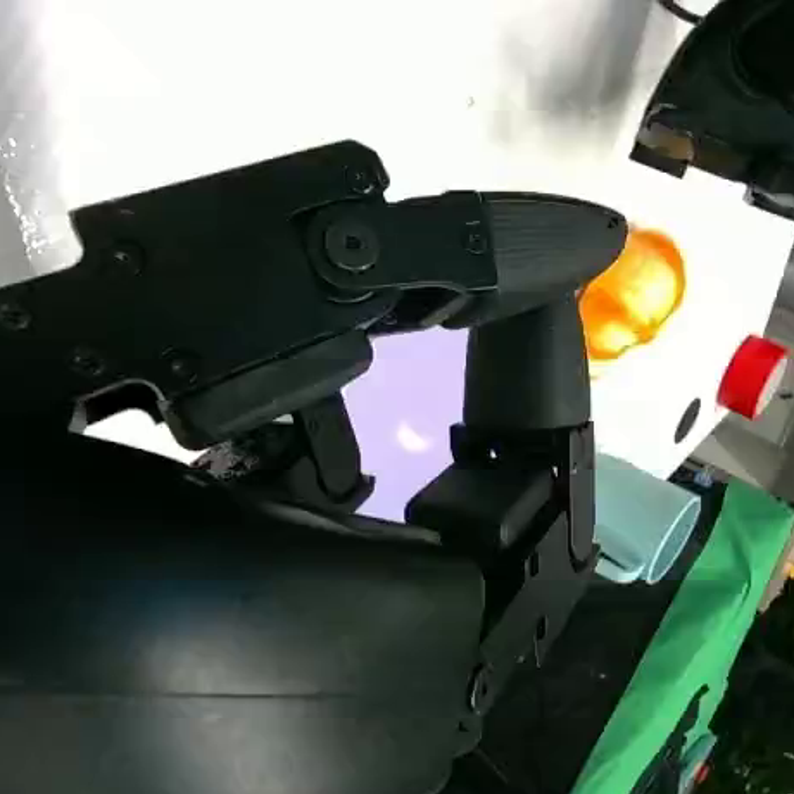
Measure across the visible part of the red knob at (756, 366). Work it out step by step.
Physical span ~ 9.8 cm
Opposite edges: (733, 413), (770, 340)
Span in the image = sqrt((770 - 733)**2 + (413 - 340)**2) = 82 px
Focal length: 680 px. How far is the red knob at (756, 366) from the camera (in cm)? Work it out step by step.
Depth = focal length * physical span / span in the image = 680 * 9.8 / 82 = 81.3 cm
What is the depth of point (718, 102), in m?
0.281
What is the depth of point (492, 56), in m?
0.279
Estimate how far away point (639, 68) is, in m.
0.373
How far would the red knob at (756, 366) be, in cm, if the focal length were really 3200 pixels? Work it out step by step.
Depth = focal length * physical span / span in the image = 3200 * 9.8 / 82 = 382.4 cm
